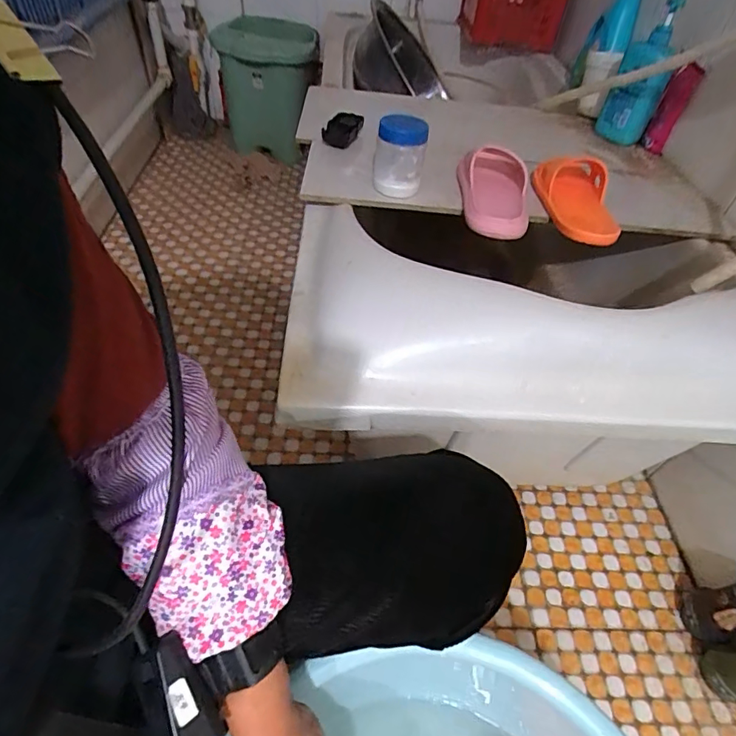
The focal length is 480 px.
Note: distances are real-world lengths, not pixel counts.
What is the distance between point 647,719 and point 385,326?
694 millimetres

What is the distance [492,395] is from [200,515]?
312mm

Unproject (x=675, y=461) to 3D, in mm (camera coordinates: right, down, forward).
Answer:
(576, 176, 898)

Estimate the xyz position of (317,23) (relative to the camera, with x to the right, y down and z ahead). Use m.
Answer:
(-0.147, -0.998, 1.387)

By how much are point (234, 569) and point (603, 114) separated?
1.063m

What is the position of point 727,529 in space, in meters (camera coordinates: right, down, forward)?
(0.589, 0.265, 0.785)

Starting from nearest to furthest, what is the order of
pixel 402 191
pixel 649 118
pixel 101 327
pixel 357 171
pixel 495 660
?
1. pixel 101 327
2. pixel 495 660
3. pixel 402 191
4. pixel 357 171
5. pixel 649 118

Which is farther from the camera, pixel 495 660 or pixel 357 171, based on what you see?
pixel 357 171

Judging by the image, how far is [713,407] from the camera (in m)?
0.515

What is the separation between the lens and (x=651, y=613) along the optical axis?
0.797 metres

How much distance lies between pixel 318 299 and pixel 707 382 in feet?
1.457

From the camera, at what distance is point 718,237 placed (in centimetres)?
73.8

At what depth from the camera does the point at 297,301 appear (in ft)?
1.930

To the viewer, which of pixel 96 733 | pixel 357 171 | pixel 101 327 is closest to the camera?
pixel 101 327

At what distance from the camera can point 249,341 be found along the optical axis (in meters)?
0.330

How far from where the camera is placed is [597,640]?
76.5 cm

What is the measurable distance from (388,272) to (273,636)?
39.6 cm

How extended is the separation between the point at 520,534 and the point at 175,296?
32.6 cm

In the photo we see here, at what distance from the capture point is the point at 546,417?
503mm

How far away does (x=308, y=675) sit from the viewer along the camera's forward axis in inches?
17.55

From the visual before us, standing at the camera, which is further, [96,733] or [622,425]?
[622,425]

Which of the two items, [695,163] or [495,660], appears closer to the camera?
[495,660]

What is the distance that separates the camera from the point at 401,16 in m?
1.483
